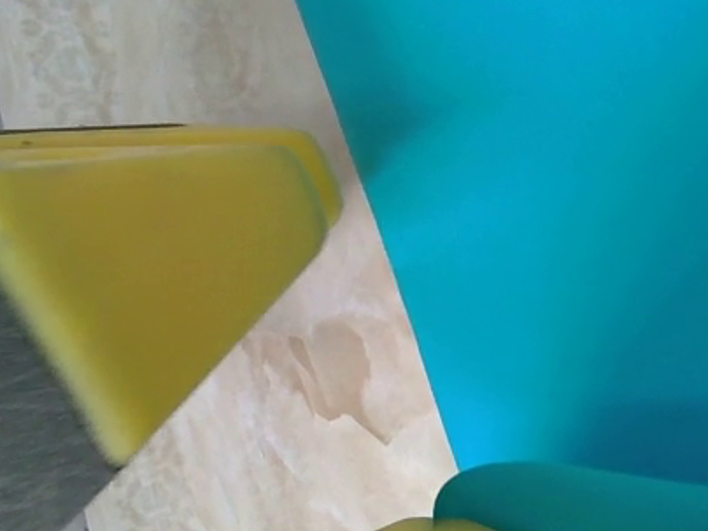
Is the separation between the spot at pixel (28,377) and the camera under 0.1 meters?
yep
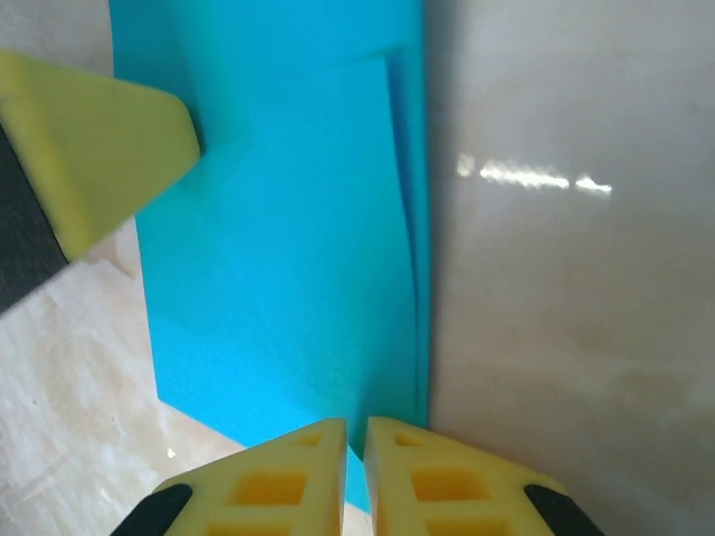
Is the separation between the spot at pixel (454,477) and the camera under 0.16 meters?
yep
